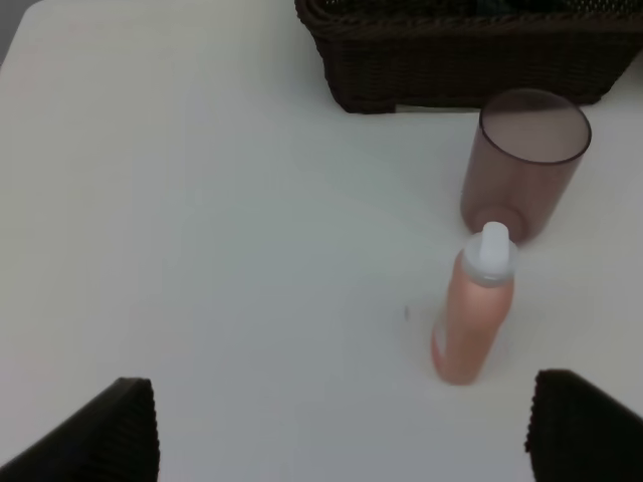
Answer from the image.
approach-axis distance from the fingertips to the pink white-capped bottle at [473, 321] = 18.8 centimeters.
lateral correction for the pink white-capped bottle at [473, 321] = Right 7.8 centimeters.
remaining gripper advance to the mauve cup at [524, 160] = 26.2 centimeters.
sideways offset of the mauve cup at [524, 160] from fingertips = Right 11.9 centimeters.
